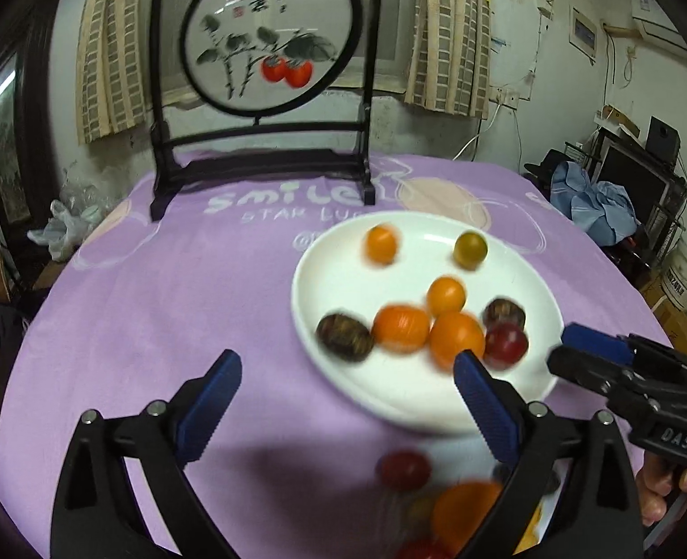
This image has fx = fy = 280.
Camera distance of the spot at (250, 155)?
Approximately 38.9 centimetres.
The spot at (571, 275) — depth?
The spot at (571, 275) sits about 28.9 centimetres away.
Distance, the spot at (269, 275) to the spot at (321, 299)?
Somewhere around 6.7 centimetres.
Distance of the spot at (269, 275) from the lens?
That's 26.5 centimetres.
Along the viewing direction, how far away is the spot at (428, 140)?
About 98.1 centimetres.
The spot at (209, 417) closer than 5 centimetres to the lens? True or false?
False.
